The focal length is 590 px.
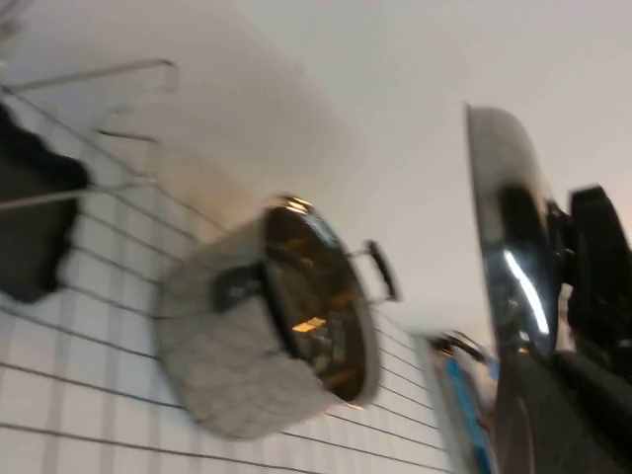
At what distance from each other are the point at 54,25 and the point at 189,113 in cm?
15.1

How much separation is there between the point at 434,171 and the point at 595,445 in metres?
0.733

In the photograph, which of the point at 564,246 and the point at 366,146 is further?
the point at 366,146

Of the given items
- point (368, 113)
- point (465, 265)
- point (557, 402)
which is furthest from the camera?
point (465, 265)

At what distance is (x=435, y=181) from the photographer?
2.659 feet

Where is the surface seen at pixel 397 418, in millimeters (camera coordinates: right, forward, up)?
(131, 922, -268)

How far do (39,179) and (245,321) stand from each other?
0.706 ft

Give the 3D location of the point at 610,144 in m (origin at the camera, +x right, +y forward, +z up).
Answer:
(0.410, 0.826, 0.138)

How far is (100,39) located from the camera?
520mm

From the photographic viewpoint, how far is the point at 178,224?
666 mm

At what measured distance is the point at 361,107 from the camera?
2.181 feet

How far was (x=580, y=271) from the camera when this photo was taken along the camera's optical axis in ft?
1.296

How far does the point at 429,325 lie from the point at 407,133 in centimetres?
59.7

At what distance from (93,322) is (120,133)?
21.3cm

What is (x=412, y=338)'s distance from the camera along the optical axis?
3.874ft

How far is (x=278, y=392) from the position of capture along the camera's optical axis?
52.0 cm

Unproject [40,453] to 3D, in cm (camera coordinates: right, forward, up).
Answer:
(-18.0, 40.0, -13.9)

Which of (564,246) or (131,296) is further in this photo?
(131,296)

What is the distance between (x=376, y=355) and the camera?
0.624 metres

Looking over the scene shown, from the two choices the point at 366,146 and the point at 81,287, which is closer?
the point at 81,287

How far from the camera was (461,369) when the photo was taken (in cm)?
120.9

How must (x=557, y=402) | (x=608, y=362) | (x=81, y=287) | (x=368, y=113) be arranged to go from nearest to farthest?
(x=557, y=402) < (x=608, y=362) < (x=81, y=287) < (x=368, y=113)
